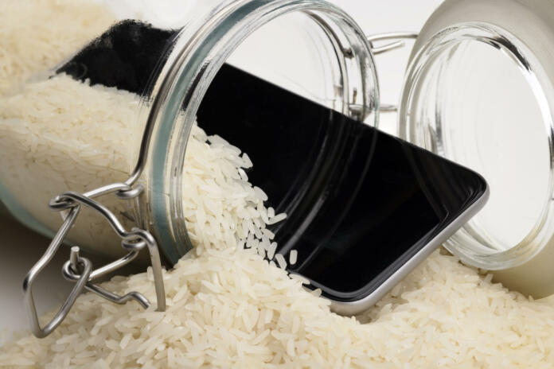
How big is the smartphone @ 315,170 along its longest side (metres)? No need to be exact.
Answer: 0.14
How far does the smartphone @ 315,170 lie from the point of view of this shot (metres)? No need to be exact.
Answer: 0.40
